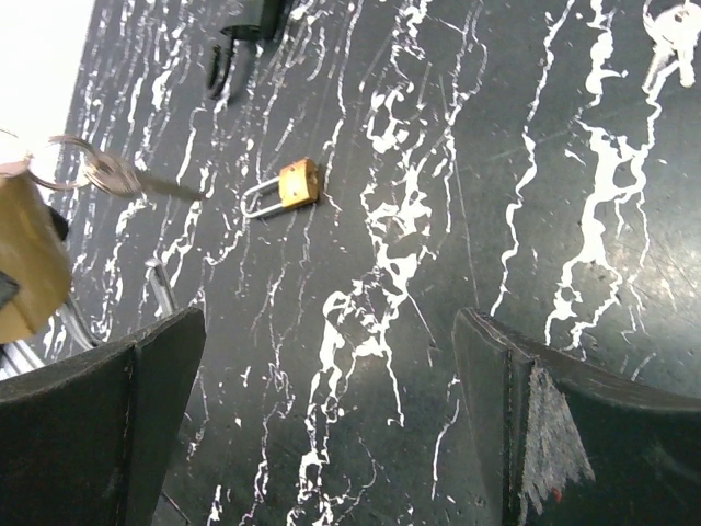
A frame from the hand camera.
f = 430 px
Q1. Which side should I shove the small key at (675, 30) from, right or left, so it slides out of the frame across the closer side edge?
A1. Left

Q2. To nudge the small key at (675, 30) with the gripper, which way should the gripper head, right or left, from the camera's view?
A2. Right

